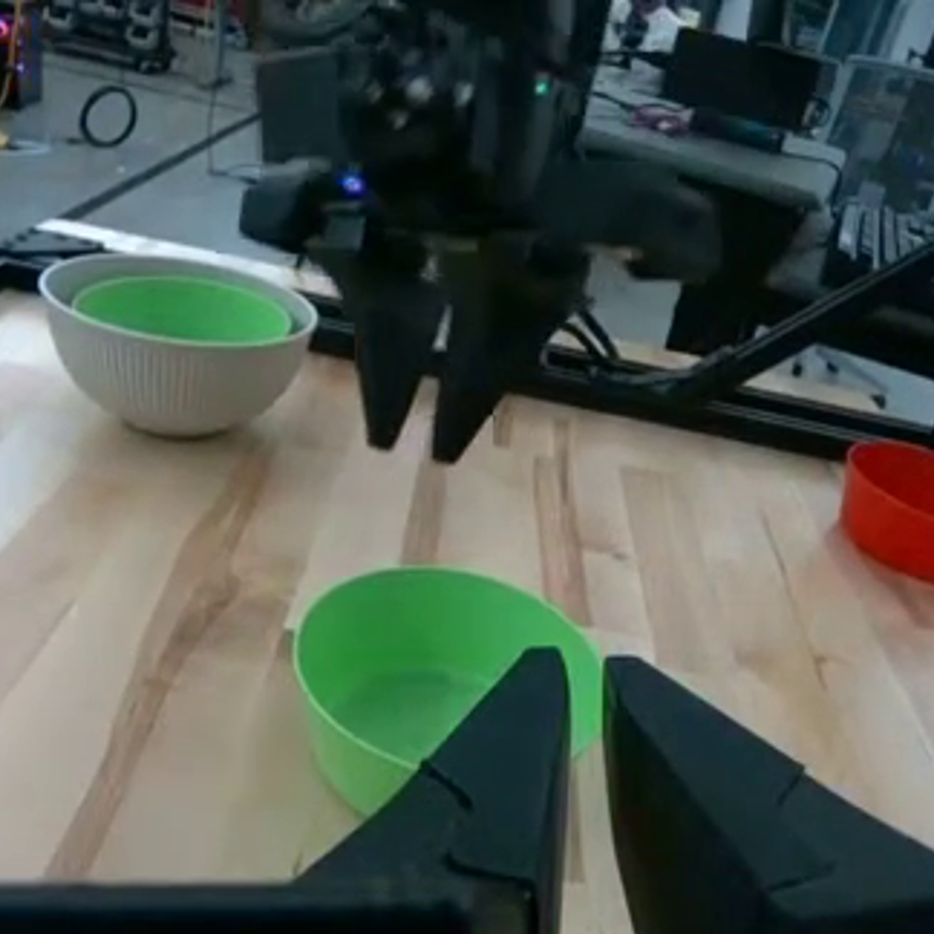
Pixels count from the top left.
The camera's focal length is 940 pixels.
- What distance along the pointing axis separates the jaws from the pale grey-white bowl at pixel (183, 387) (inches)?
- The pale grey-white bowl at pixel (183, 387) lies ahead of the gripper tips, along the gripper axis, by 15.3in.
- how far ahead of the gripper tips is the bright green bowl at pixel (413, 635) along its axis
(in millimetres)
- Along where the gripper points, the separation between its tips and the bright green bowl at pixel (413, 635) is 265mm.
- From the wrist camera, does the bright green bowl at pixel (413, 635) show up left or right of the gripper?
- In this image, the bright green bowl at pixel (413, 635) sits on the gripper's left.
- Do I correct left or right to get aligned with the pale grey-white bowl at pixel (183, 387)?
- To center on the pale grey-white bowl at pixel (183, 387), the arm must translate left.
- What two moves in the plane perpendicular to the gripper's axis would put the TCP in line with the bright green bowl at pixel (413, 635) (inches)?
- The in-plane displacement from the gripper axis to the bright green bowl at pixel (413, 635) amounts to 1.9in to the left and 4.9in down.
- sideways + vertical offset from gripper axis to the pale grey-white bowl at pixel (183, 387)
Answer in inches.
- Aligning the claw with the pale grey-white bowl at pixel (183, 387) in the gripper's own frame takes 7.0in to the left and 1.6in down.
